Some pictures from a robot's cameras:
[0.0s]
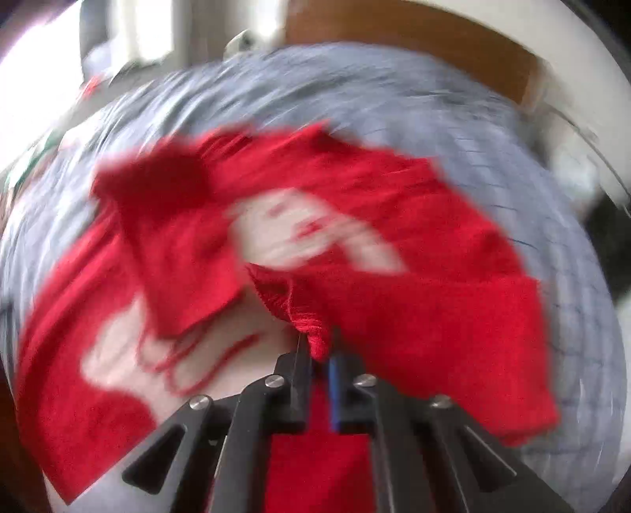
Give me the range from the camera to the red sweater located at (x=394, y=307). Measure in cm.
12.9 centimeters.

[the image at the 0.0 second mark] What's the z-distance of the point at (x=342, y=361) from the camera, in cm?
8.6 centimeters.

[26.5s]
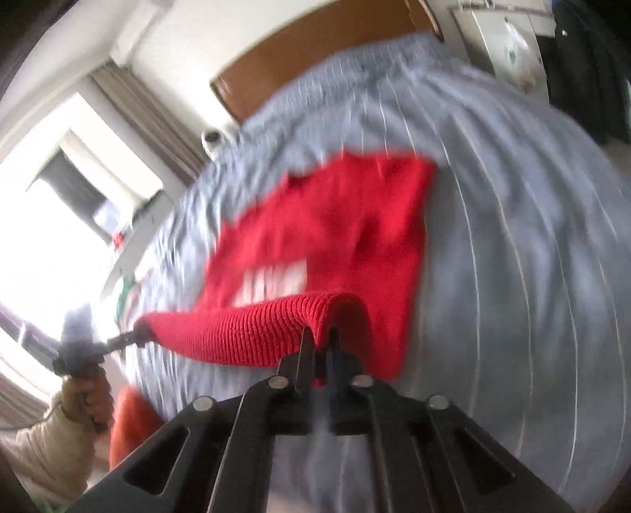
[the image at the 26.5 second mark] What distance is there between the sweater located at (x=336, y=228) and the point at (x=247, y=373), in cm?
20.0 centimeters.

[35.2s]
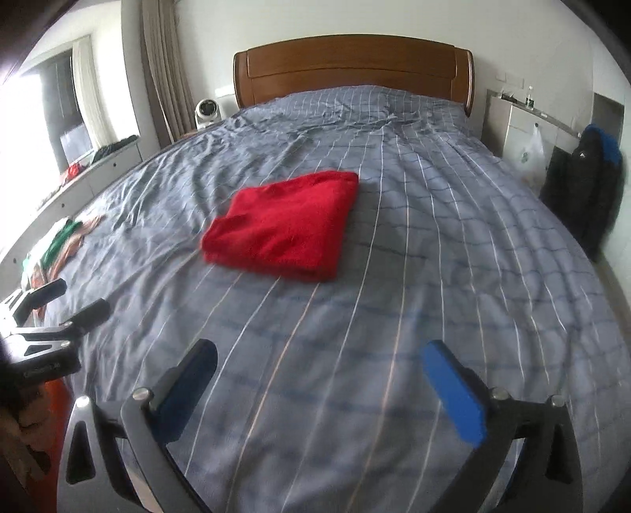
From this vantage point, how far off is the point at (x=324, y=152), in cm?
58.2 centimeters.

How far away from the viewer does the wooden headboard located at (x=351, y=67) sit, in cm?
116.4 centimeters.

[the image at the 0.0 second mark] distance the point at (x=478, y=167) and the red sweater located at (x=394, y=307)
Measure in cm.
30.4 centimeters.

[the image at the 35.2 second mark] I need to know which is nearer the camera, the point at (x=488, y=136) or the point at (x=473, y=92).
The point at (x=473, y=92).

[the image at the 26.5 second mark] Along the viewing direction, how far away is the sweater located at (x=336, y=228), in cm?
29.5 centimeters.

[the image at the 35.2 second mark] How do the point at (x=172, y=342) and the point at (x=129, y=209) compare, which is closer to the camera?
The point at (x=172, y=342).

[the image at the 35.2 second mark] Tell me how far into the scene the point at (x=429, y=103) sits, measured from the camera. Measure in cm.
105.2 centimeters.

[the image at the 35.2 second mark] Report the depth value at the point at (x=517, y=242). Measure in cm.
29.1 centimeters.

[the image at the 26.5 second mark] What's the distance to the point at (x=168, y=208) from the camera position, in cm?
197.8 centimeters.

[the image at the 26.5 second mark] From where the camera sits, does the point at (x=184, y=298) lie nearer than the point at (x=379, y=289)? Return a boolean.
False

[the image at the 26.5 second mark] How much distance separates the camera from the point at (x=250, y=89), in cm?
141.4 centimeters.

